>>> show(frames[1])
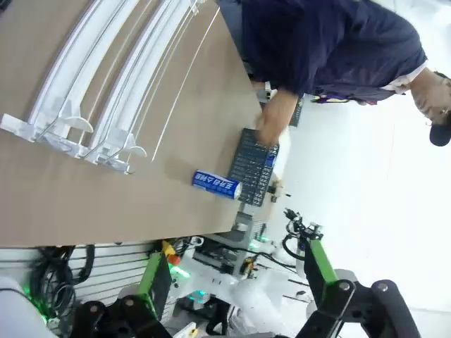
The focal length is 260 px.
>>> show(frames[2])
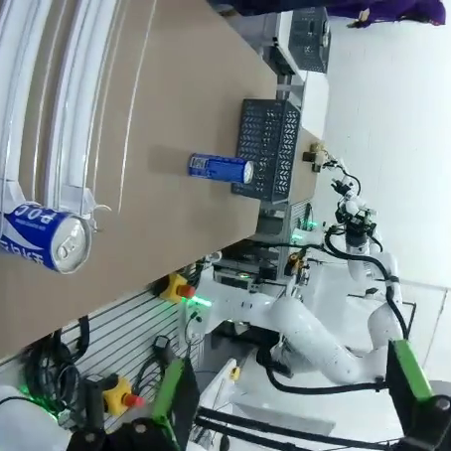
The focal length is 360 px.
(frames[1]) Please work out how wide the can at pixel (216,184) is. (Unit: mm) Probably around 51mm.
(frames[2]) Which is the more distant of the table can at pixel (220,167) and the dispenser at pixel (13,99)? It's the table can.
